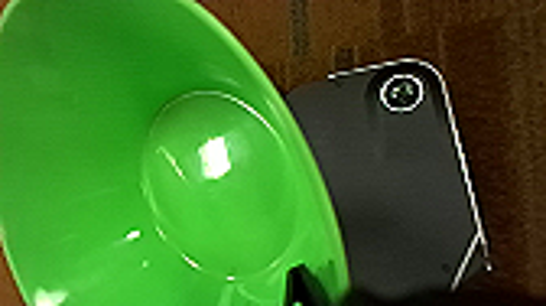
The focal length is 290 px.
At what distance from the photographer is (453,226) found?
0.39 metres

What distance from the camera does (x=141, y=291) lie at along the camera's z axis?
176 millimetres

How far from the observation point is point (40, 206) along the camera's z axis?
16.7cm

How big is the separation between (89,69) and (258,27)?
2.598 ft

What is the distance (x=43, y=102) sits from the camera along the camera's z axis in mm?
159

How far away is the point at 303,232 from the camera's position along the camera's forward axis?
0.14 meters

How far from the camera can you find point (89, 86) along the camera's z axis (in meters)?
0.16

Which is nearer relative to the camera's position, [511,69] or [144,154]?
[144,154]

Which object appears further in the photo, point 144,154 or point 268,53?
point 268,53

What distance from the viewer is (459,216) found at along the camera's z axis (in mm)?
388

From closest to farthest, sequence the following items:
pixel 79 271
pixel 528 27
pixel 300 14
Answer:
pixel 79 271 → pixel 528 27 → pixel 300 14

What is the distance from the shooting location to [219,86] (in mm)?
155

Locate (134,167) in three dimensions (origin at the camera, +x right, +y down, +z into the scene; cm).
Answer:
(-8.9, 1.0, 18.9)

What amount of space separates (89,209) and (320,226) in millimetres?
145

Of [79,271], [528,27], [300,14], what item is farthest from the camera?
[300,14]

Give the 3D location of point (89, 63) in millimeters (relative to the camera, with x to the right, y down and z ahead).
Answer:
(-97, -48, 156)

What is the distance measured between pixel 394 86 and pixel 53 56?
39.3 cm

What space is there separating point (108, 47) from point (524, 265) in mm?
794

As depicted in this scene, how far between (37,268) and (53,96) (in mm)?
98

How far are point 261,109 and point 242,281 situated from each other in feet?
0.33

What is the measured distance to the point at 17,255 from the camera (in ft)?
0.53

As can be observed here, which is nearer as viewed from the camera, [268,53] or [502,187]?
[502,187]

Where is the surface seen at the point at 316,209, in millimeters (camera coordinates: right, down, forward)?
(16, 20, 105)
